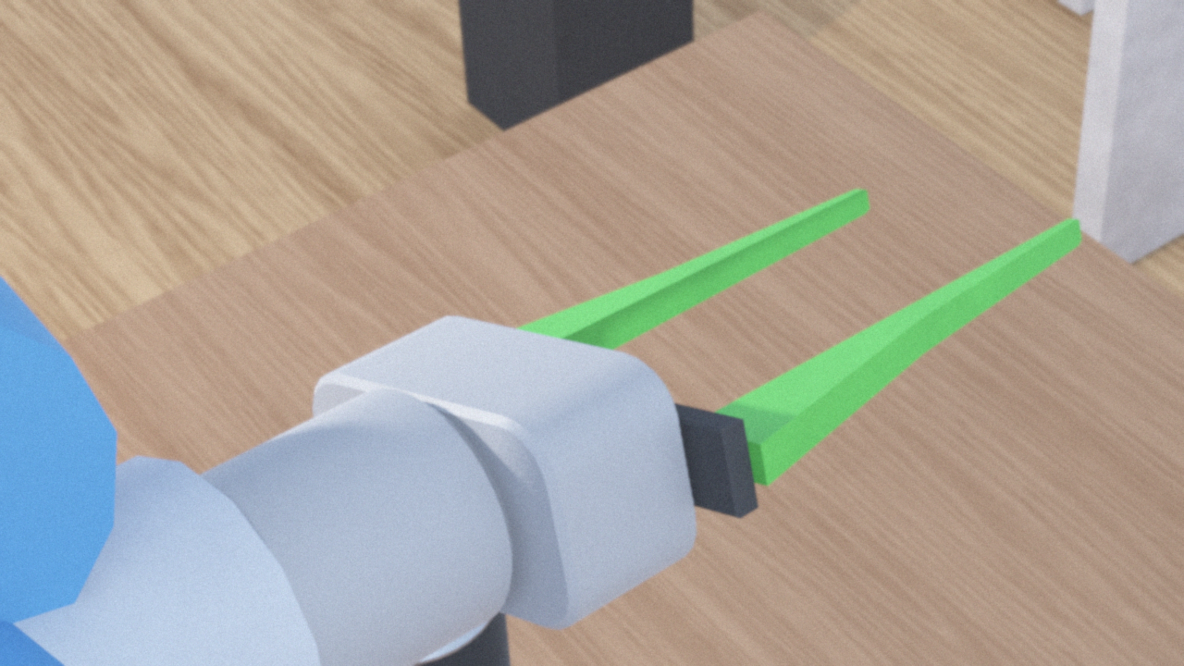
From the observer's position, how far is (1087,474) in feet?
2.868

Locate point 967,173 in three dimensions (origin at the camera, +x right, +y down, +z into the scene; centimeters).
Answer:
(14.6, -6.2, 99.9)

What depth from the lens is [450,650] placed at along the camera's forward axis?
654mm

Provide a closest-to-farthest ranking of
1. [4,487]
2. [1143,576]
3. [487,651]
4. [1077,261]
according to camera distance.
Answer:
[4,487] → [487,651] → [1143,576] → [1077,261]

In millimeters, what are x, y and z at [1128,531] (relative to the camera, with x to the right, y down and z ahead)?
(178, 66, 853)

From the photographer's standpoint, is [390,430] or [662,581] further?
[662,581]

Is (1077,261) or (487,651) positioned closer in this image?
(487,651)

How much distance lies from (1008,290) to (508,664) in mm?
209

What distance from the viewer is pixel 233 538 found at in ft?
1.398

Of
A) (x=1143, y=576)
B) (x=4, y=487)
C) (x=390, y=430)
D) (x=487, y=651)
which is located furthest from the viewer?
(x=1143, y=576)

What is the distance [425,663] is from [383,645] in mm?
206

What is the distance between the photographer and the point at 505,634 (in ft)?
2.227

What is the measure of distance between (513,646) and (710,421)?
0.368 metres

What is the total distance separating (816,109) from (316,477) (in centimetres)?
61.3

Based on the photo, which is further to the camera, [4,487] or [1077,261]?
[1077,261]

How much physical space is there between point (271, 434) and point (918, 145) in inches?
11.28

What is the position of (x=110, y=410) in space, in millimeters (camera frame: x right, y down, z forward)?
(-172, 28, 919)

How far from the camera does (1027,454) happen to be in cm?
88.2

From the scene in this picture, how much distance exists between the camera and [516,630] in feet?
2.730

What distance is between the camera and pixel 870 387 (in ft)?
1.644

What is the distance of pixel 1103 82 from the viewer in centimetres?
203.6

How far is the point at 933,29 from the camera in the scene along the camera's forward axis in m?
2.449
